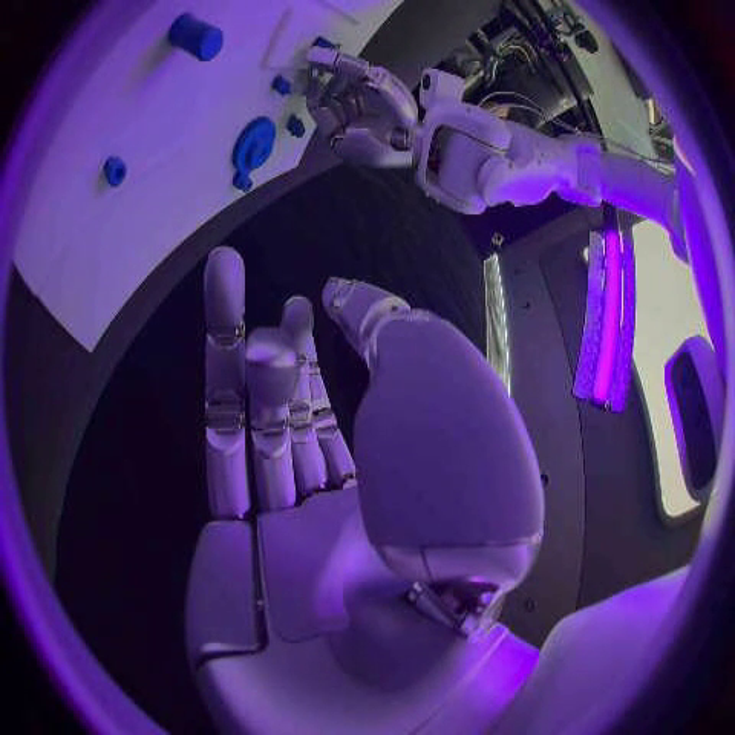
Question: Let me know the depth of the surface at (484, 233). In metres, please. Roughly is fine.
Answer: 2.1 metres

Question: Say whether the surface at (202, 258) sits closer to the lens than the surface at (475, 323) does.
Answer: yes

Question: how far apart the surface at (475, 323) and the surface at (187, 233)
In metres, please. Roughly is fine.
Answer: 1.9 metres

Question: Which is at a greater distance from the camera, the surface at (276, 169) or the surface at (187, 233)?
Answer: the surface at (276, 169)

